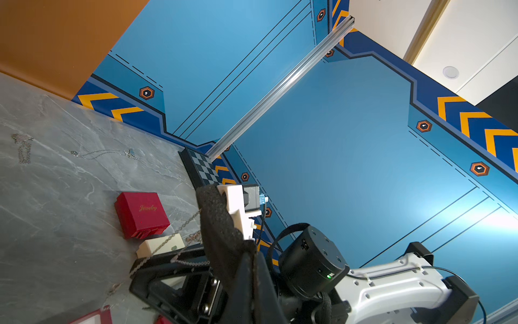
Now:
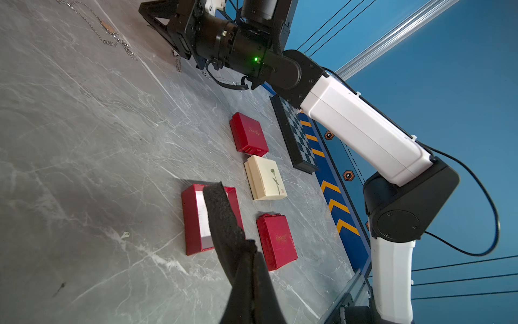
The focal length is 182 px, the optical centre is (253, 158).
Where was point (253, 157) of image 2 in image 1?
[146, 242]
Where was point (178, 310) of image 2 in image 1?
out of view
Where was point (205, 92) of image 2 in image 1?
[73, 178]
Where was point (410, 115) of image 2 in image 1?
[301, 152]
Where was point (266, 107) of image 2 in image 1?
[173, 166]
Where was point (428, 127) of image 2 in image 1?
[315, 160]
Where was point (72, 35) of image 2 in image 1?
out of view
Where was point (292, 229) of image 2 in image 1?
hidden
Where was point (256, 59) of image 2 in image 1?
moved
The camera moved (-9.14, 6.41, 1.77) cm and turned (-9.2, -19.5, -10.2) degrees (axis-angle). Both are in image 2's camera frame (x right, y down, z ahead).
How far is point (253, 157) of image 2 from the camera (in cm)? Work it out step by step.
Same point in image 1: (146, 242)
Lens distortion: small, but non-square pixels can throw off triangulation
Depth by eye: about 39.0 cm
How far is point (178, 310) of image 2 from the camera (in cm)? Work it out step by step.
Same point in image 1: out of view, so can't triangulate
Depth by eye: about 20.0 cm
